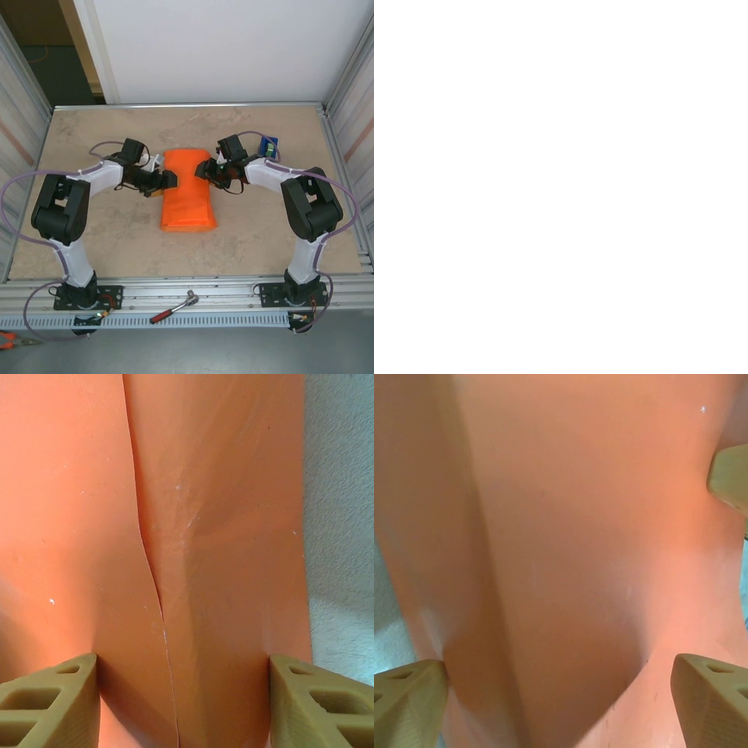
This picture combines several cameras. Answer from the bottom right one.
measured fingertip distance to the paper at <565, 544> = 4.5 cm
